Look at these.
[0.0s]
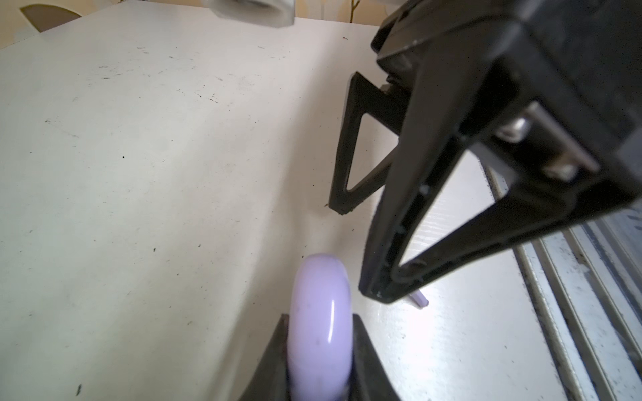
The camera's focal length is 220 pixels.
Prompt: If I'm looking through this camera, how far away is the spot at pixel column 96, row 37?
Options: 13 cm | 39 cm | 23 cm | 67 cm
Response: 39 cm

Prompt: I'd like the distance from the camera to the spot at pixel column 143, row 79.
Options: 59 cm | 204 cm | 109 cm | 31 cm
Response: 31 cm

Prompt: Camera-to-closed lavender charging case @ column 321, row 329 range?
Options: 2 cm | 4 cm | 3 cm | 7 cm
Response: 7 cm

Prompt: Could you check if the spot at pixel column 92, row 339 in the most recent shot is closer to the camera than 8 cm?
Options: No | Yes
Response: No

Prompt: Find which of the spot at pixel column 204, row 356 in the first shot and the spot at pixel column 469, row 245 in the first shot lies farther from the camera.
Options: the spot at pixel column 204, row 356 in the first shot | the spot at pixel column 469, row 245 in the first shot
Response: the spot at pixel column 204, row 356 in the first shot

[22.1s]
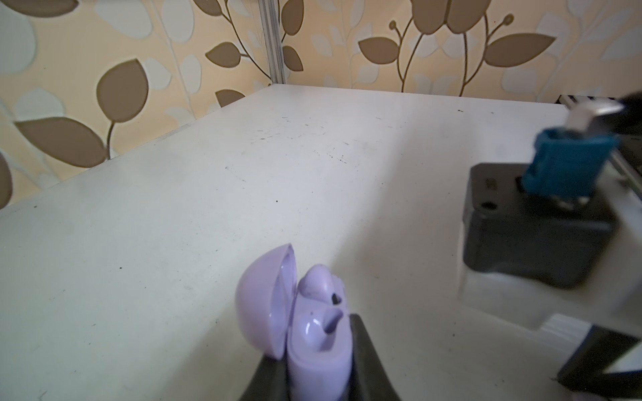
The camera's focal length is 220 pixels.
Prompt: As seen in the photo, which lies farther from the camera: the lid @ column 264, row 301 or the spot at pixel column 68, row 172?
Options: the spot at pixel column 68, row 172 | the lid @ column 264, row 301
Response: the spot at pixel column 68, row 172

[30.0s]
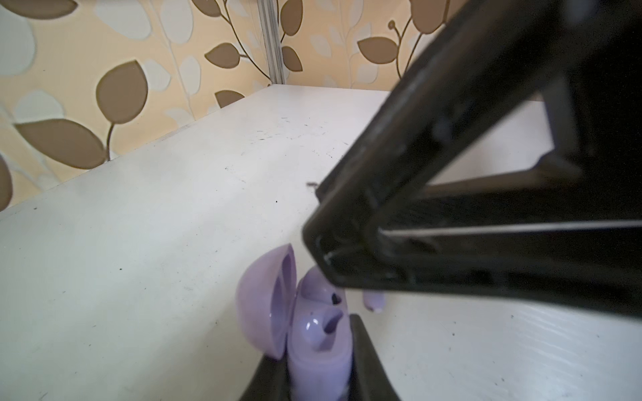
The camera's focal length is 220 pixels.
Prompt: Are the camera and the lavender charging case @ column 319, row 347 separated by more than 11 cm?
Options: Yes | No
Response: No

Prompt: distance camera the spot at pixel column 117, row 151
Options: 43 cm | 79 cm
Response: 43 cm

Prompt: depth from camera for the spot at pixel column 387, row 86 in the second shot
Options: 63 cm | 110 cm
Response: 63 cm

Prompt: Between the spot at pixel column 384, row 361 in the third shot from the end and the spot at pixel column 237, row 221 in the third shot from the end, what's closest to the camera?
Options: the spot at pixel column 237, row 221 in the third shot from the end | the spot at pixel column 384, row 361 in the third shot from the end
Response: the spot at pixel column 384, row 361 in the third shot from the end

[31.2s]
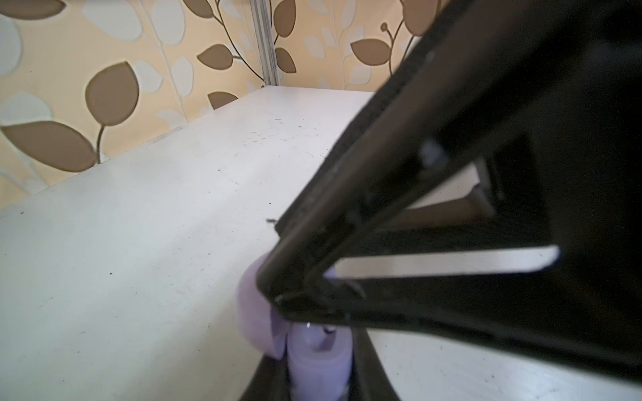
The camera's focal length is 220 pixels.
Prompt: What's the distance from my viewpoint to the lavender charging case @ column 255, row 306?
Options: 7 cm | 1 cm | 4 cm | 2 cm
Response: 7 cm

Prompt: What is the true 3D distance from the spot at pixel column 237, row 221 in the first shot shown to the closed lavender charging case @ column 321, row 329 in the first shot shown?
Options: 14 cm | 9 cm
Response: 14 cm

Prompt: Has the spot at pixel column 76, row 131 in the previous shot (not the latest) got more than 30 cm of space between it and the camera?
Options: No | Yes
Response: Yes

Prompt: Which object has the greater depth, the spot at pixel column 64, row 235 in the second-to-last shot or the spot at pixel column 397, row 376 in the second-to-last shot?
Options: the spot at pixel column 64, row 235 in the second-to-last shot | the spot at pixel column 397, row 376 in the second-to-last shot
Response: the spot at pixel column 64, row 235 in the second-to-last shot

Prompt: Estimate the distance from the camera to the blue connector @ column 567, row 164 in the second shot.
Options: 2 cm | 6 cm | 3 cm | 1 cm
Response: 6 cm

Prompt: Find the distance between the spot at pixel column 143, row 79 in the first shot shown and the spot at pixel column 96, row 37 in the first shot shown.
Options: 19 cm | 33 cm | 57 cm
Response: 19 cm

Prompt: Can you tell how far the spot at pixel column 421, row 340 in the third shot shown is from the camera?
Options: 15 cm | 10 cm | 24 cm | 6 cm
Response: 15 cm

